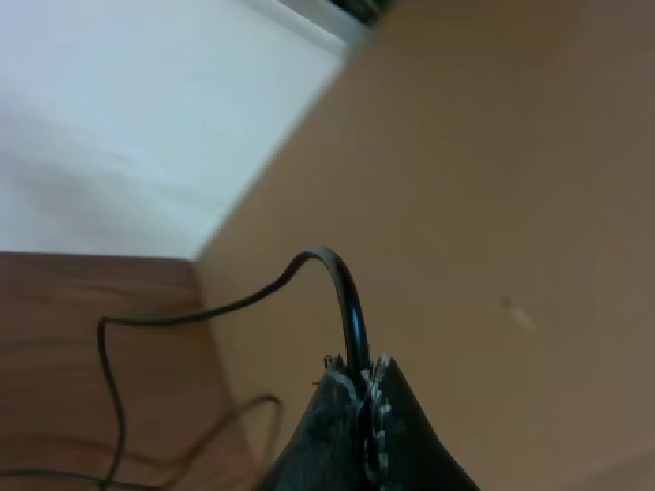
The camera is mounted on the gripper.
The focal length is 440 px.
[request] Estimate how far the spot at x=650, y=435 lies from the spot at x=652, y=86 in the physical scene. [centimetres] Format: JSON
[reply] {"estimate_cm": 21.9}
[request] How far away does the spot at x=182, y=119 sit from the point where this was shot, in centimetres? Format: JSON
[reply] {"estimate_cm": 43.6}
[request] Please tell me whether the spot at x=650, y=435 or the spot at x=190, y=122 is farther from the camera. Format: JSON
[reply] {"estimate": "spot at x=190, y=122"}
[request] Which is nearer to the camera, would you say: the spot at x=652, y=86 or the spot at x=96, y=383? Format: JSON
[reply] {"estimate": "spot at x=652, y=86"}
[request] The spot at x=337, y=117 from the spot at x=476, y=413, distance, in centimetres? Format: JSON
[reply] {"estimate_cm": 31.3}
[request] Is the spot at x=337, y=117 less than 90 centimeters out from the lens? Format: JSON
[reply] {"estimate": true}
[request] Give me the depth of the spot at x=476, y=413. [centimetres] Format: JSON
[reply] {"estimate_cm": 34.0}
